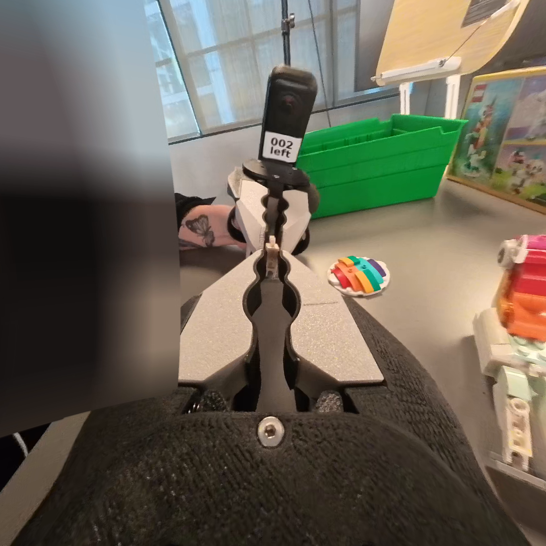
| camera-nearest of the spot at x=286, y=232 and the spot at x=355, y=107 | spot at x=286, y=232 |
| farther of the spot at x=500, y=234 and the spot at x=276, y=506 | spot at x=500, y=234 |
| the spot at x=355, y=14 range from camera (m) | 2.029 |
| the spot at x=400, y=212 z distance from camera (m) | 0.348 |
